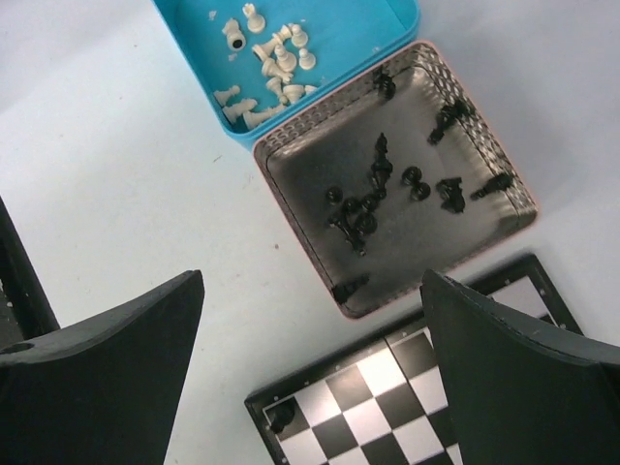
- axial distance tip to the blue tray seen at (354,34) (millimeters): 284
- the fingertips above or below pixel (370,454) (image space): above
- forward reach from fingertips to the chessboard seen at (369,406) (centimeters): 0.9
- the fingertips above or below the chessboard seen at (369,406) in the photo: above
